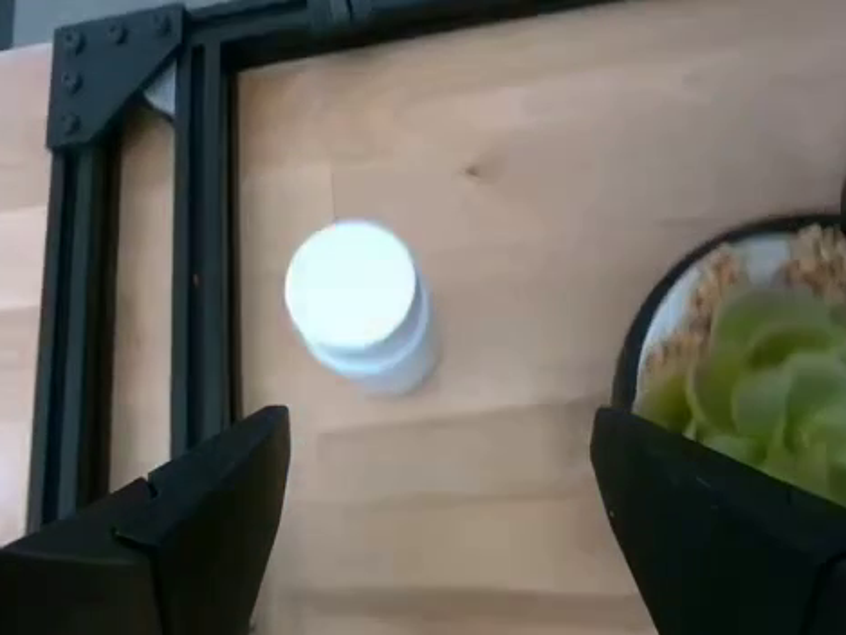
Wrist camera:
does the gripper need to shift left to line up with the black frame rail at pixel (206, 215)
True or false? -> True
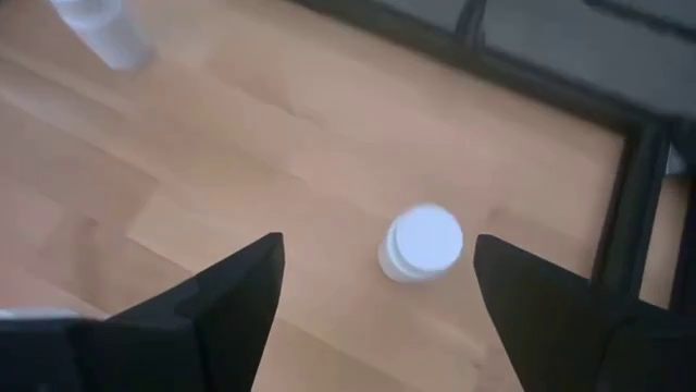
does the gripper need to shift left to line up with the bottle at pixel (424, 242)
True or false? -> False
